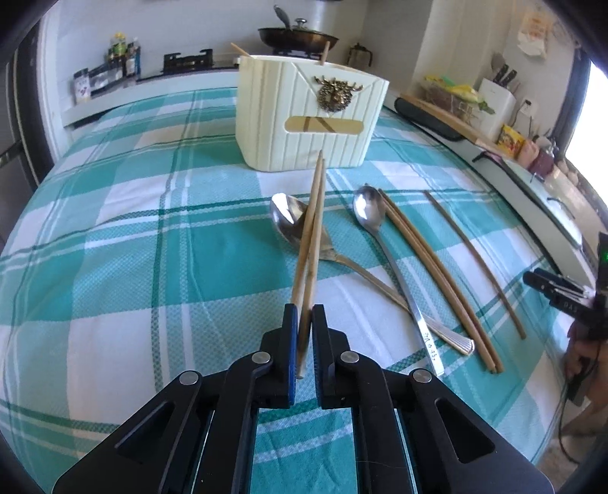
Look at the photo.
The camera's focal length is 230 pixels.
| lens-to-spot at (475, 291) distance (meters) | 0.183 |
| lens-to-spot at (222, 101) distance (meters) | 0.426 |
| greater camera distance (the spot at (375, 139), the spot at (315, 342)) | spot at (375, 139) |
